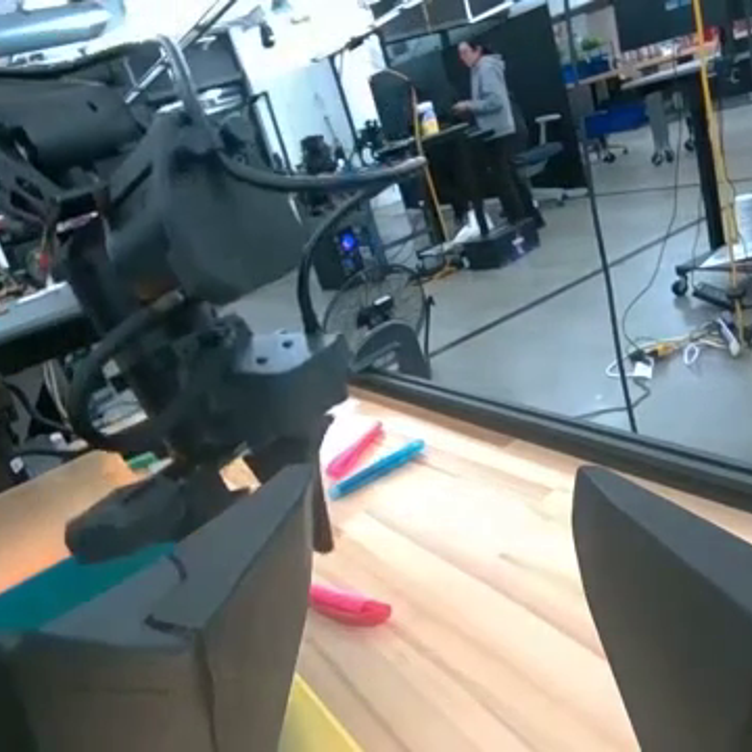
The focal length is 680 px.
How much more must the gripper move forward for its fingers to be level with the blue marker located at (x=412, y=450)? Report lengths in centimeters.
~40.0 centimeters
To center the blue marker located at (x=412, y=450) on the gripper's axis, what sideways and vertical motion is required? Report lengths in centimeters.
1.2 centimeters right; 19.1 centimeters down
